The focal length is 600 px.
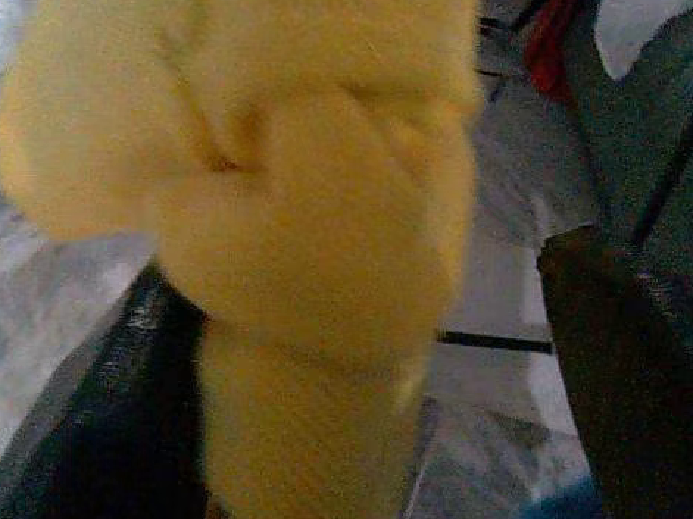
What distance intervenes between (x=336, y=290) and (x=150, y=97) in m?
0.03

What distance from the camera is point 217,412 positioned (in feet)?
0.20

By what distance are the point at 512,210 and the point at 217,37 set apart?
3.284ft

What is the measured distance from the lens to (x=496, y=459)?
2.641ft

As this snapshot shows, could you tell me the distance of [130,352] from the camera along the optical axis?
62 mm

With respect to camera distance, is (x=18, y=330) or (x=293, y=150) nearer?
(x=293, y=150)

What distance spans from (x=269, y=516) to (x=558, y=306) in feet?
0.19

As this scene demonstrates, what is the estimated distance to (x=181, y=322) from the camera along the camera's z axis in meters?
0.07

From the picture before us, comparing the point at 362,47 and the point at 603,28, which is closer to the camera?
the point at 362,47

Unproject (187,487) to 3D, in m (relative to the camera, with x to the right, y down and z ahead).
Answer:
(-0.016, 0.023, 0.062)

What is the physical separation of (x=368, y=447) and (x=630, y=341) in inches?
1.35

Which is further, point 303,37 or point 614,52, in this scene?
point 614,52

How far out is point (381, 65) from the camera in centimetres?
5.9

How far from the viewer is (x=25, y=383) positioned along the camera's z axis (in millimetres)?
736

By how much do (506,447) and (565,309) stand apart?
783mm

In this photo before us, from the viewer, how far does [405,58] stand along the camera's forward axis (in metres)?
0.06

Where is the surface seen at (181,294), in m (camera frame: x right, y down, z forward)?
(-0.018, 0.004, 0.067)

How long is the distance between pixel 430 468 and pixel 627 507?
0.75m

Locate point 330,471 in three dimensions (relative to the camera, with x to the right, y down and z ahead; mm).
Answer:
(-2, 21, 62)

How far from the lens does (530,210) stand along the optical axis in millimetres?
1024

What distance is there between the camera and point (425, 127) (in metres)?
0.06
